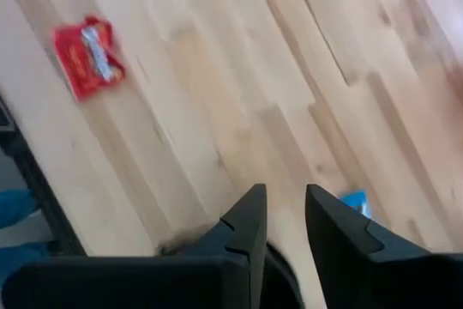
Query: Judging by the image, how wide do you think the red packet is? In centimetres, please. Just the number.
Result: 5.9
